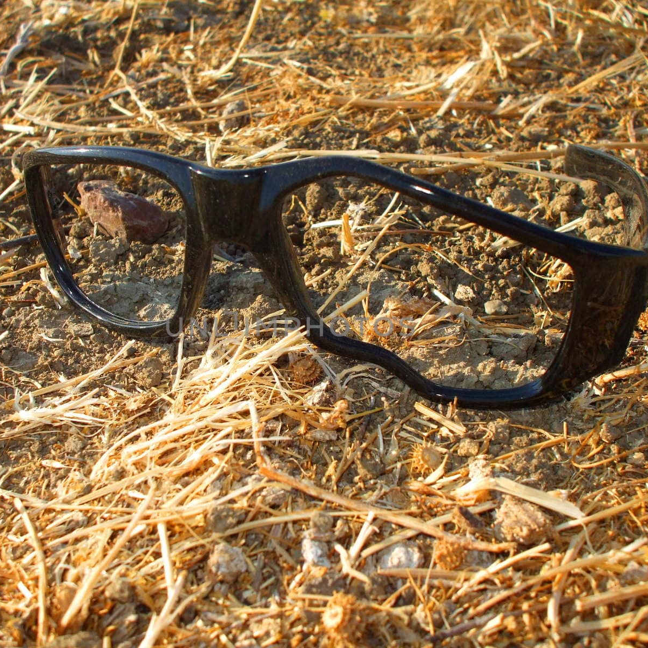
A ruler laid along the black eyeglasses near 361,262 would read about 145 mm.
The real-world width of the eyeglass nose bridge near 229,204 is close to 18 mm.
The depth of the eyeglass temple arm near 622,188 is 259 mm.
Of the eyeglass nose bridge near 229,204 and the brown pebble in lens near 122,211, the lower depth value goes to the eyeglass nose bridge.
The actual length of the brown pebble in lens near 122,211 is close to 25 mm.
